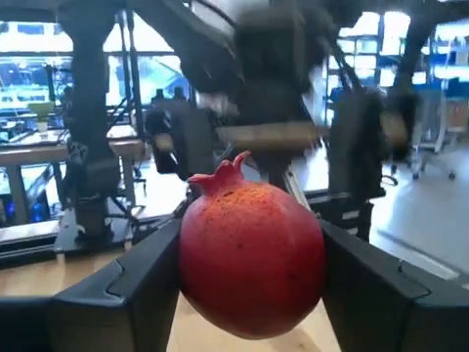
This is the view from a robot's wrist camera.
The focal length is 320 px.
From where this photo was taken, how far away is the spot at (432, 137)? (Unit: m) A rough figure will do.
4.06 metres
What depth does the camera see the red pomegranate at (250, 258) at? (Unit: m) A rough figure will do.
0.08 metres
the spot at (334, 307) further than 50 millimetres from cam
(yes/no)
yes
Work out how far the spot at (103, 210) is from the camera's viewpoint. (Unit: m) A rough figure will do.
0.53 metres
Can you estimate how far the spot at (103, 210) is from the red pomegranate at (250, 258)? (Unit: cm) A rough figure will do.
50 centimetres
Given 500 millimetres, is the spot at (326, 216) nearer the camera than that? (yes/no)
no
